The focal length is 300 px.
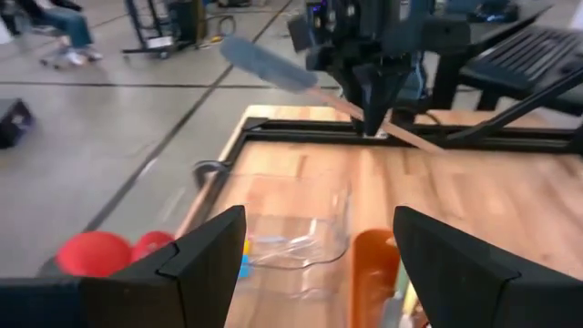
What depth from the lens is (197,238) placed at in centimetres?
7.8

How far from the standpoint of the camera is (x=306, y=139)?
0.704 metres

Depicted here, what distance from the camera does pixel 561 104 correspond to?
0.680 meters

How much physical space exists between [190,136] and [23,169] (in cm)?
121.7

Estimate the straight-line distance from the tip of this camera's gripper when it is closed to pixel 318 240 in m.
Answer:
0.387

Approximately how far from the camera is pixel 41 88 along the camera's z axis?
10.870 feet

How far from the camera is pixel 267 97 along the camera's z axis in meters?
2.878

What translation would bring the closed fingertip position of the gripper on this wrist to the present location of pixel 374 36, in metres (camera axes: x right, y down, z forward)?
(0.065, -0.141, 0.165)

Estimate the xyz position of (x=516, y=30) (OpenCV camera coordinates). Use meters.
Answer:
(0.703, -0.432, 0.924)

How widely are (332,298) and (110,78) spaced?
155.87 inches

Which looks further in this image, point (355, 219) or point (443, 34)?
point (355, 219)

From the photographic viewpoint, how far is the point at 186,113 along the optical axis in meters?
2.716

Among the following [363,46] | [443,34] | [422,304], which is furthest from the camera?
[363,46]

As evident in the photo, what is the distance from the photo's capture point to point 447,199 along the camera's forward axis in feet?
1.763

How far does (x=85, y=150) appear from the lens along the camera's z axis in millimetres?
2315

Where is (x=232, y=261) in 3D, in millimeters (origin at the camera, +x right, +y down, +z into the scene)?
(-19, 29, 90)

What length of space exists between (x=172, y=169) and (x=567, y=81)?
2060 millimetres

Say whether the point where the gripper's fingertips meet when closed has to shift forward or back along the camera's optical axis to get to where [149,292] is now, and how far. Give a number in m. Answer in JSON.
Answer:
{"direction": "back", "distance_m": 0.061}

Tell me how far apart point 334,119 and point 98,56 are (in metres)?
4.477

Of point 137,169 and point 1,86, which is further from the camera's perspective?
point 1,86

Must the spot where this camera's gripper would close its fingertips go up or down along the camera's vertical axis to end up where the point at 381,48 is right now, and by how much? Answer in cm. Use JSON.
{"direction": "up", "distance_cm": 13.1}

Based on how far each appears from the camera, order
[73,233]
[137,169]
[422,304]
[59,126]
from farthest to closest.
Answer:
[59,126]
[137,169]
[73,233]
[422,304]

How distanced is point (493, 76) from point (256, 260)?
773 mm

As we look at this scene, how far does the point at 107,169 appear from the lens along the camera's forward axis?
2.110 meters

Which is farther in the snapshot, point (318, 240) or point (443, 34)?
point (318, 240)

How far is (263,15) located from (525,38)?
5.133 metres

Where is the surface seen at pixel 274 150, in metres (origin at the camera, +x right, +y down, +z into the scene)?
(-0.045, -0.037, 0.689)
